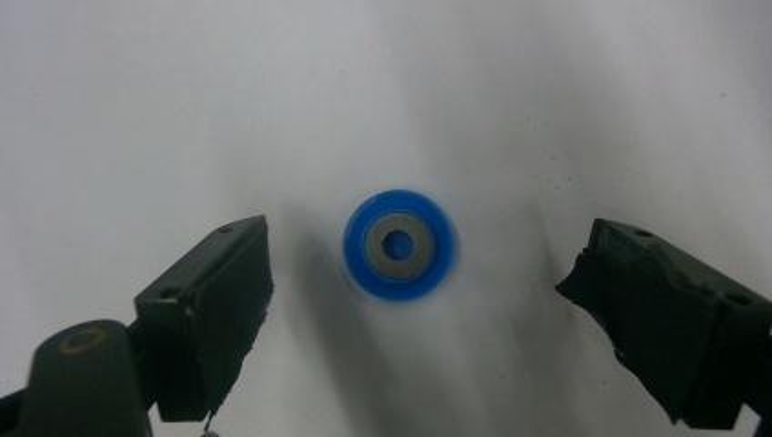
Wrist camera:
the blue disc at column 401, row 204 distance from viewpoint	11 centimetres
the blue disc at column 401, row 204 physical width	3 centimetres
